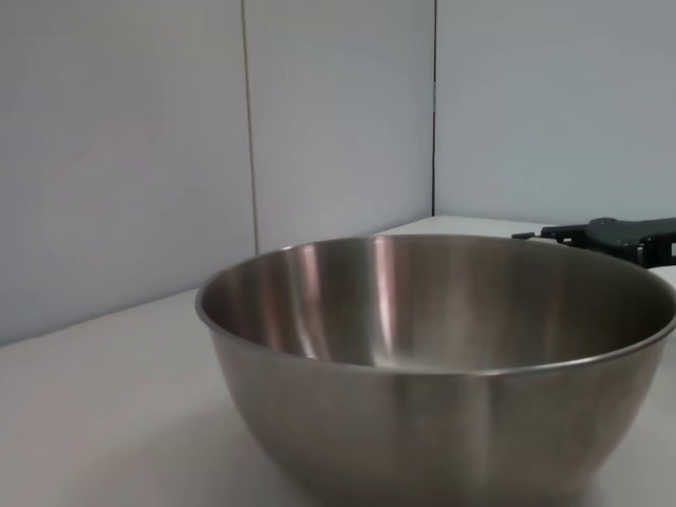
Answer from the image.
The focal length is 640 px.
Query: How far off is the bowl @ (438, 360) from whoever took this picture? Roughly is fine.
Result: The bowl @ (438, 360) sits about 40 centimeters away.
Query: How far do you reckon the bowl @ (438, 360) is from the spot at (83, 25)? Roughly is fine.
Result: 38 centimeters or so.
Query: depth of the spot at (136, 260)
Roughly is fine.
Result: Around 58 centimeters.
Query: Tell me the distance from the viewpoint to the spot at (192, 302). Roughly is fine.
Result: Maybe 60 centimeters.
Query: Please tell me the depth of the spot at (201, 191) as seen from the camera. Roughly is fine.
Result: Roughly 63 centimeters from the viewpoint.
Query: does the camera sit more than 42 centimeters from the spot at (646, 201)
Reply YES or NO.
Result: YES
